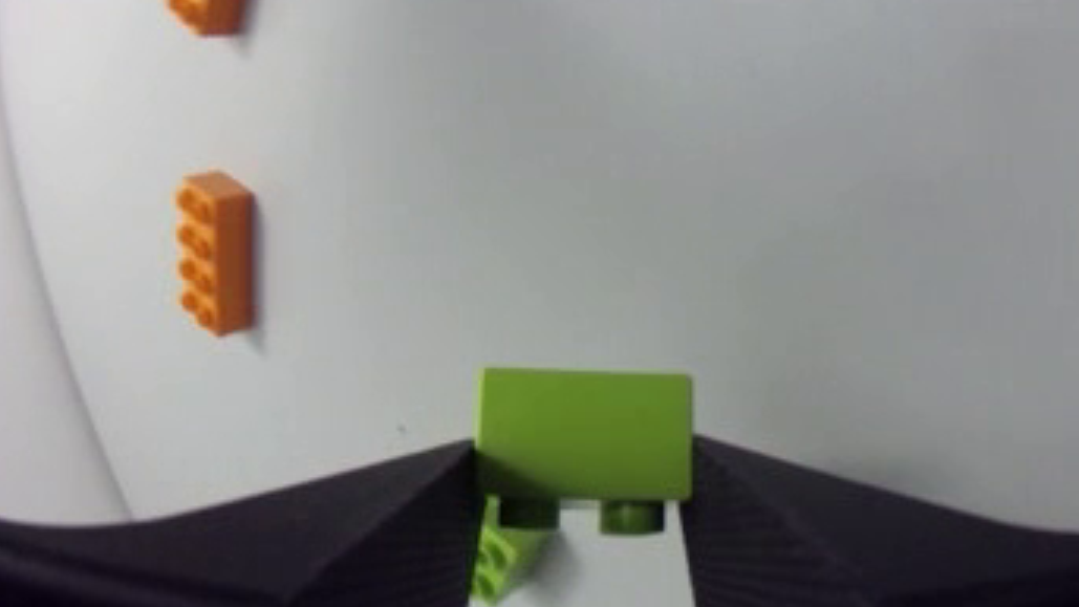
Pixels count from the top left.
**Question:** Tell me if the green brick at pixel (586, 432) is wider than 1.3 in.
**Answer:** No

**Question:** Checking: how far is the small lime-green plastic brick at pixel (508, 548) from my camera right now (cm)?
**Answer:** 19.3

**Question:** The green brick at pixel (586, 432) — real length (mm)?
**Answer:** 32

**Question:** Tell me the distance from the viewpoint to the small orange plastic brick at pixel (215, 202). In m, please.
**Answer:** 0.253

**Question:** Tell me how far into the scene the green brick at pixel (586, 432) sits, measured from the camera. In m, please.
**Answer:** 0.103

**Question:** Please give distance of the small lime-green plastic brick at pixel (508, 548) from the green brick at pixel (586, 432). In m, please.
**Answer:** 0.108

